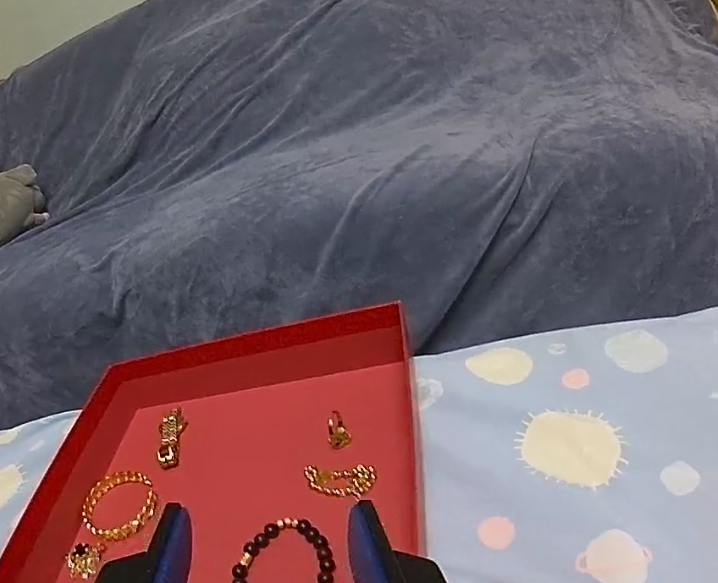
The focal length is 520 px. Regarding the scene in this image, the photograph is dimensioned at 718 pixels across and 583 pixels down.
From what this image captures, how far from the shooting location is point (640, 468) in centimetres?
25.2

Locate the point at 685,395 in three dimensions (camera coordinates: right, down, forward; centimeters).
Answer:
(21.5, 5.5, 28.6)

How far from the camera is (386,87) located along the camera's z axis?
105.3 centimetres

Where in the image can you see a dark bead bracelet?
[284, 574]

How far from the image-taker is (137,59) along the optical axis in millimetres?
1214

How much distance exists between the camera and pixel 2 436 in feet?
1.304

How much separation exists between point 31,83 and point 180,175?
28.45 inches

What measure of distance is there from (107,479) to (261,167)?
0.725m

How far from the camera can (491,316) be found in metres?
0.778

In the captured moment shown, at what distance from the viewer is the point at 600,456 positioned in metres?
0.267

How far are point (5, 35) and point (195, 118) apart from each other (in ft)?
3.096

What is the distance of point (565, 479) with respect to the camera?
25.9cm

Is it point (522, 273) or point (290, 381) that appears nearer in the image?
point (290, 381)

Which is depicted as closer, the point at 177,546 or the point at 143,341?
the point at 177,546

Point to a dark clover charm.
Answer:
[85, 559]

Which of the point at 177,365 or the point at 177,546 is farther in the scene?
the point at 177,365

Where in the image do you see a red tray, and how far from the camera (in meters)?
(257, 359), 0.378 meters

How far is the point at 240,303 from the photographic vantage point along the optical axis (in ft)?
2.641

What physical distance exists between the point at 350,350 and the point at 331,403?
1.61 inches

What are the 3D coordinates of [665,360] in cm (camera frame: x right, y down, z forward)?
(21.6, 3.8, 31.8)
